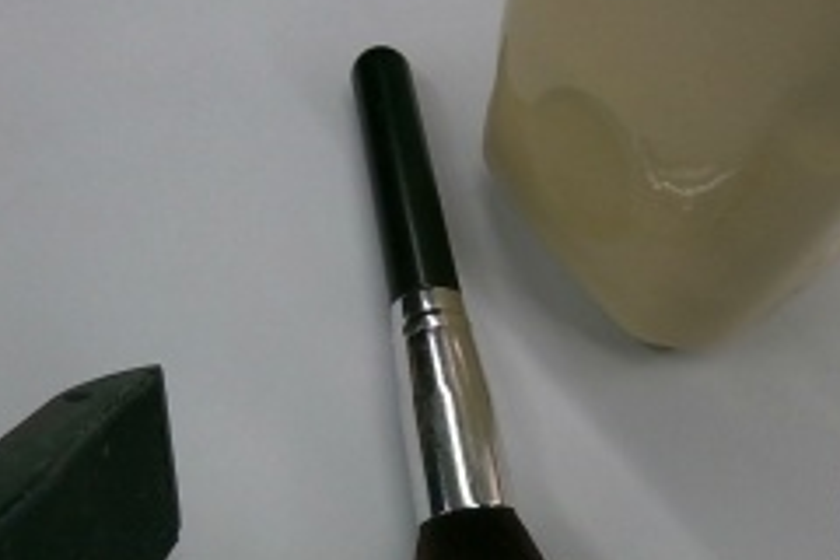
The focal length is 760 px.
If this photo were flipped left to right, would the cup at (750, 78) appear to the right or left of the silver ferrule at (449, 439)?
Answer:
left
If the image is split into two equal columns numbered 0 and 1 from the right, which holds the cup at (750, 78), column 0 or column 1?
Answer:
column 0
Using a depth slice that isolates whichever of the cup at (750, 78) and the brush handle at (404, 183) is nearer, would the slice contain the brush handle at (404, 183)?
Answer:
no
